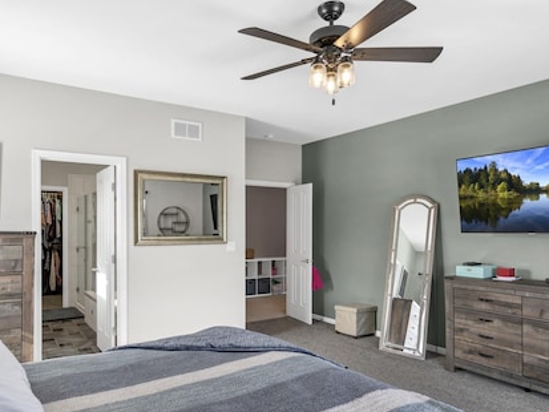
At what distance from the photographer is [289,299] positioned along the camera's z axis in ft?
20.6

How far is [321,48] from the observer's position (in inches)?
101

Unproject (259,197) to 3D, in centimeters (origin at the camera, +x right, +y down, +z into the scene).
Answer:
(-32, -15, 814)

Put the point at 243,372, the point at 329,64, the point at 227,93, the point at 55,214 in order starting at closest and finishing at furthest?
the point at 243,372 < the point at 329,64 < the point at 227,93 < the point at 55,214

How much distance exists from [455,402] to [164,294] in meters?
2.79

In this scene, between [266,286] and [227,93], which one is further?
[266,286]

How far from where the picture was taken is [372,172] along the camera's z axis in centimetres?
549

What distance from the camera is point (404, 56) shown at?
8.41 feet

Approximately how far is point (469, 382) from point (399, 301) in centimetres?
122

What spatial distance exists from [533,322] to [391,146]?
8.29 feet

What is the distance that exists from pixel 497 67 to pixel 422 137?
135 centimetres

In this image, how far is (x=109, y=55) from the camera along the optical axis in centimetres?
314

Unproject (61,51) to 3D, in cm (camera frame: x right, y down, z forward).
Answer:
(-161, -116, 304)

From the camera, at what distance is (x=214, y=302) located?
453 cm

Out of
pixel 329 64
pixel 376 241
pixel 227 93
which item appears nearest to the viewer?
pixel 329 64

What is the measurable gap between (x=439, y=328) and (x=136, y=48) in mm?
4153

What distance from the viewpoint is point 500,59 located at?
11.6 ft

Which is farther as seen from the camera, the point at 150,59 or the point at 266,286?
the point at 266,286

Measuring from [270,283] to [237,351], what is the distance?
506 centimetres

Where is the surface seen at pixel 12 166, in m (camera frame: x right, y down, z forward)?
(-2.28, -0.34, 3.40)

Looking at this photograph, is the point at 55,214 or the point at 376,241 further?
the point at 55,214

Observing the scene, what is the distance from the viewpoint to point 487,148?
442 cm

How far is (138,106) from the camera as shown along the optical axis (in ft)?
13.6
